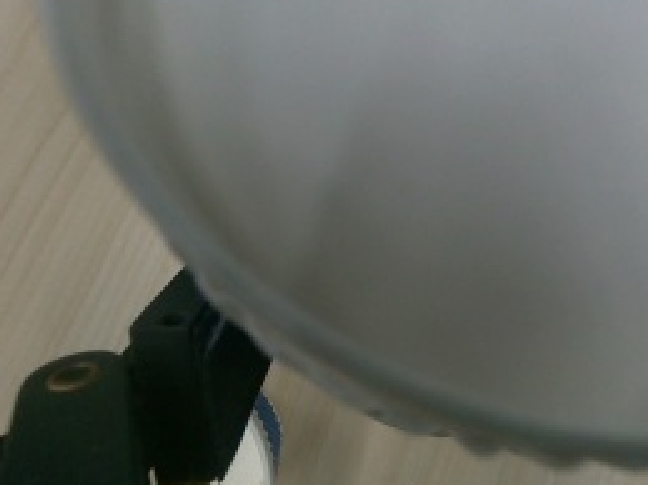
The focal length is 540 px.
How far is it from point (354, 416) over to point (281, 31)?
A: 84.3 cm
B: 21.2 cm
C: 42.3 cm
B
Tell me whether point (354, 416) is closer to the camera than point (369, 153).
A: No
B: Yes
A
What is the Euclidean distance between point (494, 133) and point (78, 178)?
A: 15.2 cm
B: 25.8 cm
B
